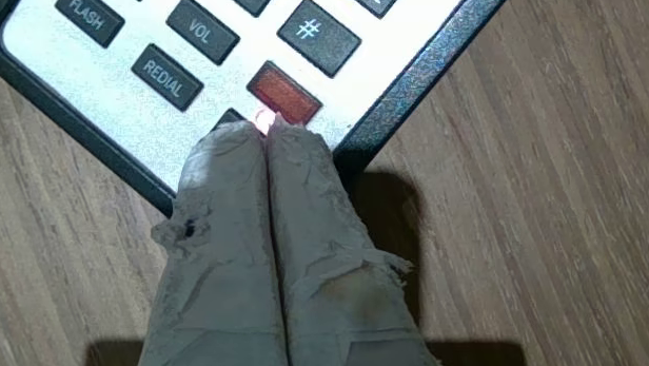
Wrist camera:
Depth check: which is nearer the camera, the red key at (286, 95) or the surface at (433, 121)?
the red key at (286, 95)
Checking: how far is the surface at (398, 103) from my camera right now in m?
0.145m
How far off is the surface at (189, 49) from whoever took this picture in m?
0.144m
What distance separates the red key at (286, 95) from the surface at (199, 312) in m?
0.067m
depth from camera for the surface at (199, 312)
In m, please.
0.088m
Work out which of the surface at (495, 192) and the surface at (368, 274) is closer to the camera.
the surface at (368, 274)
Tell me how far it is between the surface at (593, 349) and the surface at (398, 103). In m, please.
0.091m
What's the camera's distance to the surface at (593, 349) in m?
0.190m
